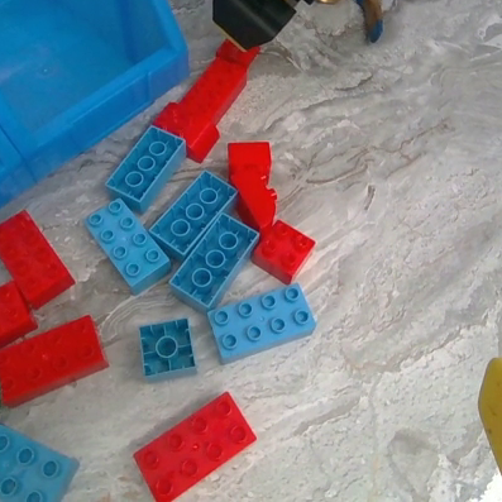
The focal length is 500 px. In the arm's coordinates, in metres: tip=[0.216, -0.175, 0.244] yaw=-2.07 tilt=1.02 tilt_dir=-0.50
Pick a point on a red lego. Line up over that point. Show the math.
Red lego: pixel (216, 433)
Going straight down, the gripper lands at: (238, 476)
Gap right in the image ≈ -0.011 m
Gap up in the image ≈ 0.021 m
Image right, in the arm's axes = (cos(yaw), sin(yaw)) = (cos(-2.07), sin(-2.07)) = (-0.479, -0.878)
Image up, in the arm's axes = (-sin(yaw), cos(yaw)) = (0.878, -0.479)
Move = gap right × image right + gap up × image up = -0.011 × (-0.479, -0.878) + 0.021 × (0.878, -0.479) = (0.024, 0.000) m
New position = tip + move = (0.216, -0.175) + (0.024, 0.000) = (0.240, -0.175) m
Length of the move = √(0.024² + 0.000²) = 0.024 m
Lined up before the move (within 0.02 m)? 0.024 ≥ 0.02, so no
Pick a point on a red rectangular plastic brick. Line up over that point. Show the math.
Red rectangular plastic brick: pixel (34, 264)
Going straight down, the gripper lands at: (238, 476)
Gap right in the image ≈ -0.136 m
Gap up in the image ≈ 0.124 m
Image right, in the arm's axes = (cos(yaw), sin(yaw)) = (cos(-2.07), sin(-2.07)) = (-0.479, -0.878)
Image up, in the arm's axes = (-sin(yaw), cos(yaw)) = (0.878, -0.479)
Move = gap right × image right + gap up × image up = -0.136 × (-0.479, -0.878) + 0.124 × (0.878, -0.479) = (0.174, 0.060) m
New position = tip + move = (0.216, -0.175) + (0.174, 0.060) = (0.390, -0.115) m
Length of the move = √(0.174² + 0.060²) = 0.184 m
Lined up before the move (within 0.02 m)? 0.184 ≥ 0.02, so no
